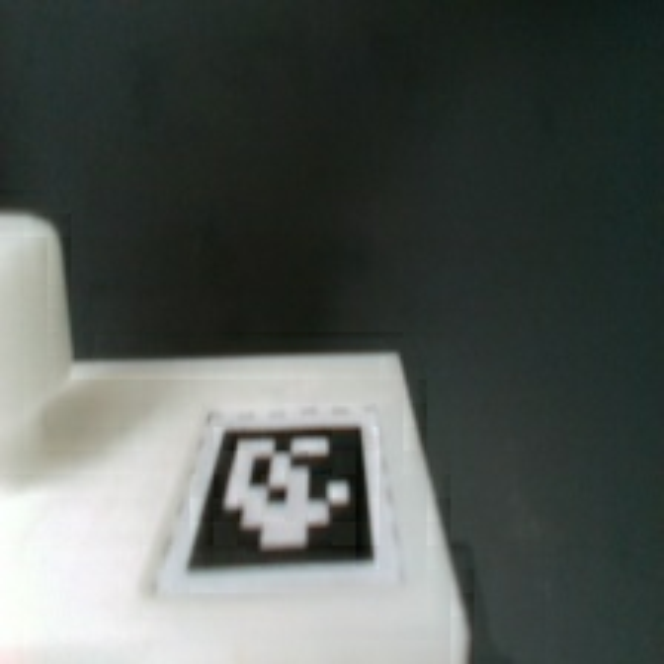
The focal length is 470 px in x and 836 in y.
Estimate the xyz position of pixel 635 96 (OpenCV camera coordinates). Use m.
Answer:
(0.076, -0.033, 0.120)

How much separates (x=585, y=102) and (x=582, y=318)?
33mm

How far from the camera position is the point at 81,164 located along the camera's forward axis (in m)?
0.125

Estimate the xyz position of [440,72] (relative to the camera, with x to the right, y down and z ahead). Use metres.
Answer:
(0.026, -0.037, 0.120)

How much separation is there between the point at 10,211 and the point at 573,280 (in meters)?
0.154

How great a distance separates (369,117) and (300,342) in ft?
0.130

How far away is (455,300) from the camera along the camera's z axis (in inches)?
5.13

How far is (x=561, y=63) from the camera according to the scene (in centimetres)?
11.9

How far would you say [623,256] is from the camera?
0.127 m

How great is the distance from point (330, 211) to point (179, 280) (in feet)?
0.143

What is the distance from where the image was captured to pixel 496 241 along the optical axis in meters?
0.127

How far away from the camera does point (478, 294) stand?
0.130 m

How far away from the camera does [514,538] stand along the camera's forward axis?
5.64 inches

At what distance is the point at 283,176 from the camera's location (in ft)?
0.410
